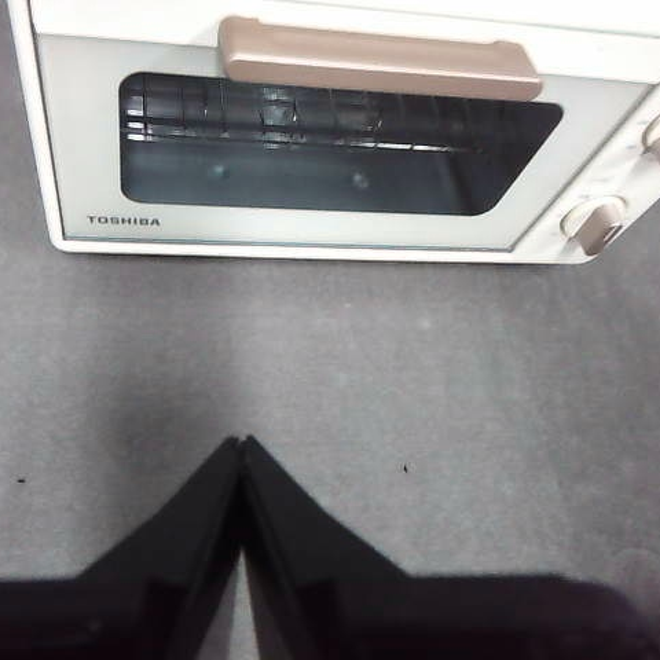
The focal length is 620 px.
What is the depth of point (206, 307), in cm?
40.6
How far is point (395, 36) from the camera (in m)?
0.262
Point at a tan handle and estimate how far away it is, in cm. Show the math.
Position in the image: (261, 54)
Opposite edges: (220, 47), (536, 76)
Apparent size = sqrt((536 - 220)^2 + (76 - 47)^2) = 317 px
Real size: about 13.2 cm
Distance = focal length * real size / apparent size = 620 * 13.2 / 317 = 25.8 cm
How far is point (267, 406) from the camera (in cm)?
37.7
